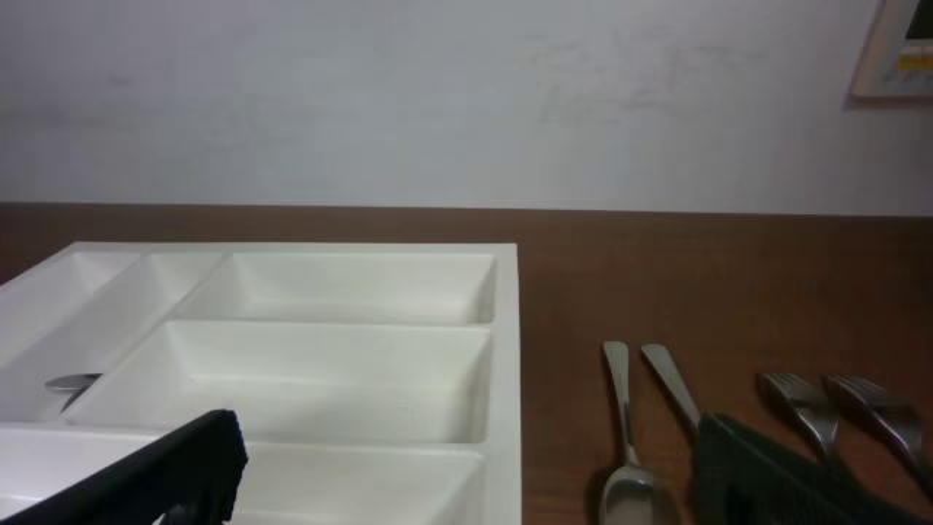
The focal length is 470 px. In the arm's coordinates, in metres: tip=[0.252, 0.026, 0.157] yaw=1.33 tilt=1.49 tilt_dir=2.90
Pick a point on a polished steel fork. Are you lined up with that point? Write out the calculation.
Polished steel fork: at (795, 398)
Spot straight below the gripper: below the picture
Gap right in the picture: about 0.213 m
Gap up in the picture: about 0.160 m
Picture right, in the arm's axes = (cos(yaw), sin(yaw)) = (cos(1.33), sin(1.33)) = (0.238, 0.971)
Picture up, in the arm's axes = (-sin(yaw), cos(yaw)) = (-0.971, 0.238)
Move = gap right * picture right + gap up * picture up = 0.213 * (0.238, 0.971) + 0.160 * (-0.971, 0.238) = (-0.105, 0.245) m
Target = tip + move = (0.252, 0.026) + (-0.105, 0.245) = (0.147, 0.271) m
Distance to move = sqrt((-0.105)^2 + 0.245^2) = 0.267 m
Lined up (within 0.02 m)? 0.267 >= 0.02, so no
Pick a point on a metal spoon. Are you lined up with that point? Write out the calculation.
Metal spoon: at (636, 502)
Spot straight below the gripper: below the picture
Gap right in the picture: about 0.090 m
Gap up in the picture: about 0.096 m
Picture right, in the arm's axes = (cos(yaw), sin(yaw)) = (cos(1.33), sin(1.33)) = (0.238, 0.971)
Picture up, in the arm's axes = (-sin(yaw), cos(yaw)) = (-0.971, 0.238)
Move = gap right * picture right + gap up * picture up = 0.090 * (0.238, 0.971) + 0.096 * (-0.971, 0.238) = (-0.072, 0.110) m
Target = tip + move = (0.252, 0.026) + (-0.072, 0.110) = (0.180, 0.136) m
Distance to move = sqrt((-0.072)^2 + 0.110^2) = 0.131 m
Lined up (within 0.02 m)? 0.131 >= 0.02, so no
